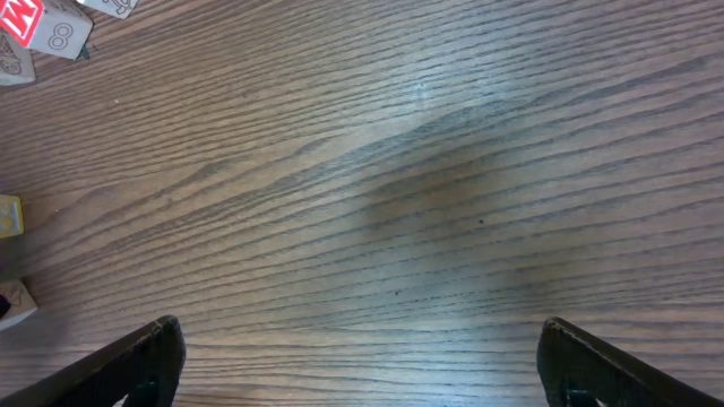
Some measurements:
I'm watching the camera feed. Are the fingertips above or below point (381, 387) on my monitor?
above
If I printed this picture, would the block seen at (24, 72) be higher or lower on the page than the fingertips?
higher
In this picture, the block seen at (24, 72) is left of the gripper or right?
left
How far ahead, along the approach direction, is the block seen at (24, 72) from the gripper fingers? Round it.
around 0.20 meters
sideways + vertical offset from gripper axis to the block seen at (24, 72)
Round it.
left: 0.23 meters, up: 0.05 meters
